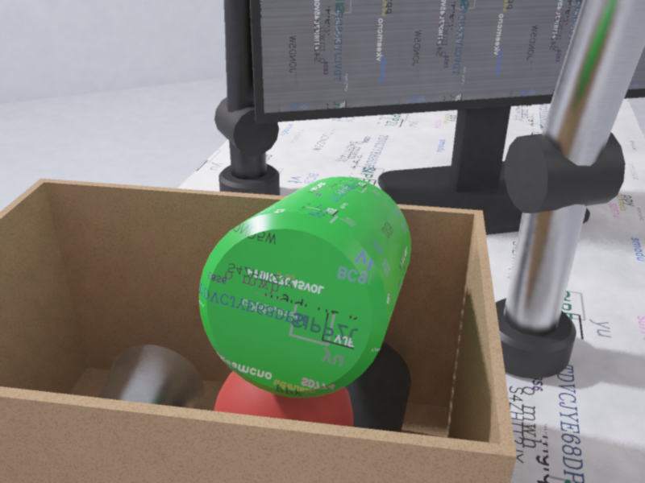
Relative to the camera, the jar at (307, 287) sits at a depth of 27.6 cm.
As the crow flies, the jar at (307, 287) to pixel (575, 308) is 41.8 cm.
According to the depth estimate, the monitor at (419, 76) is 70.2 cm from the camera.
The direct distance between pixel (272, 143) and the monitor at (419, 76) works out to 18.0 cm.
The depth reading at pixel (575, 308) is 61.3 cm.
